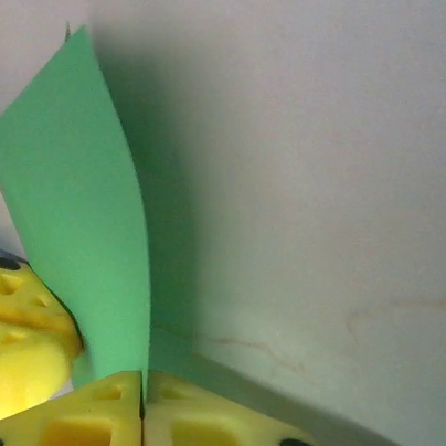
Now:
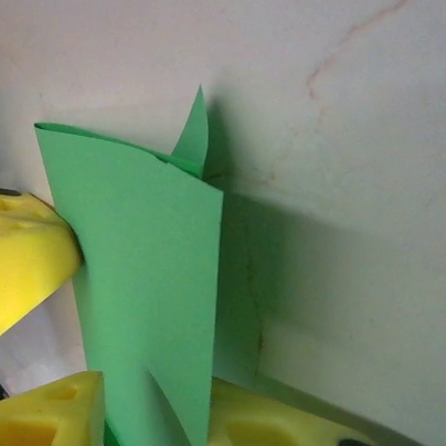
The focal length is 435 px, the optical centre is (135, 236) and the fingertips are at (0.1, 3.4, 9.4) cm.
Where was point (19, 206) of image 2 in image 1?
[19, 286]
